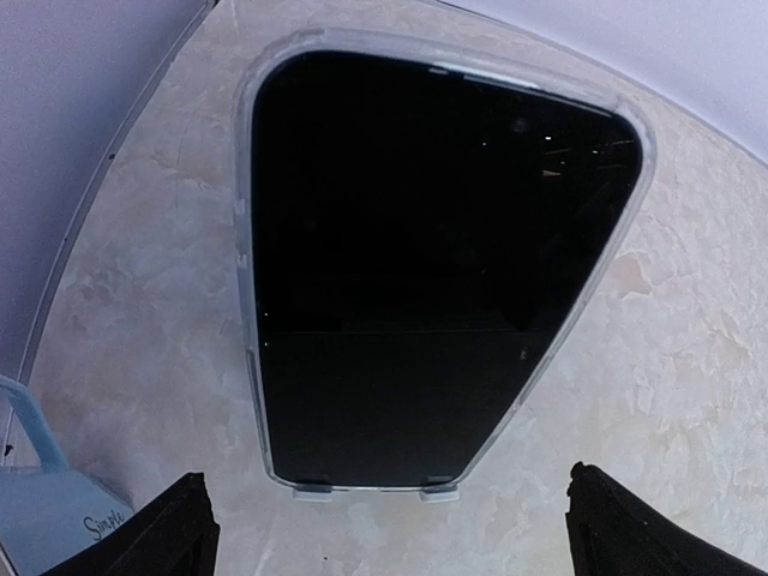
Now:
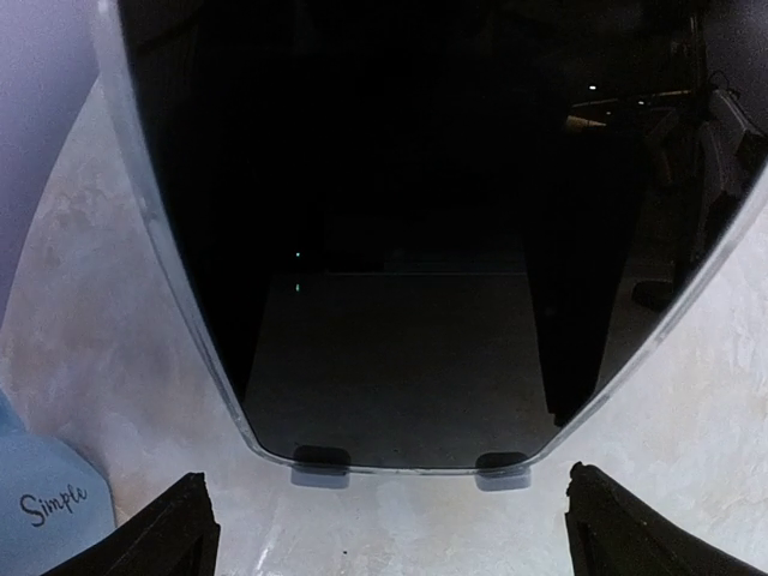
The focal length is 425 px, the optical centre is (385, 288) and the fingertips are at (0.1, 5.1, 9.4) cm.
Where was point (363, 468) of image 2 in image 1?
[341, 487]
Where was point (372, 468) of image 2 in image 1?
[347, 487]
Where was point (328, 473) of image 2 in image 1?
[318, 491]
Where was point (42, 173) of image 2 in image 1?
[62, 248]
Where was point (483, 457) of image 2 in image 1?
[425, 477]
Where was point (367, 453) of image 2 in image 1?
[346, 475]
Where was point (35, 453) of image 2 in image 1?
[84, 485]
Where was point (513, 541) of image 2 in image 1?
[453, 547]
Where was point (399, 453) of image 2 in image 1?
[366, 474]
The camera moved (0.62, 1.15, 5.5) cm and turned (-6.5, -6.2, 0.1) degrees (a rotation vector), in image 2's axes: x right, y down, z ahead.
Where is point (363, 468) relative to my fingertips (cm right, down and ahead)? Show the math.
Same point in image 1: (341, 487)
Lens distortion: too large to triangulate
Depth ≈ 10.5 cm
Right of the camera ≈ -0.6 cm
Down from the camera ≈ 4.7 cm
From the fingertips = (right, down, depth) − fingertips = (-0.6, 4.7, 10.5) − (0.1, 5.1, 9.4) = (-0.7, -0.4, 1.1) cm
Between the fingers? maybe
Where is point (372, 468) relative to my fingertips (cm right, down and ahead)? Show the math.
Same point in image 1: (347, 487)
Lens distortion: too large to triangulate
Depth ≈ 10.5 cm
Right of the camera ≈ -0.3 cm
Down from the camera ≈ 4.7 cm
From the fingertips = (right, down, depth) − fingertips = (-0.3, 4.7, 10.5) − (0.1, 5.1, 9.4) = (-0.4, -0.4, 1.1) cm
Between the fingers? maybe
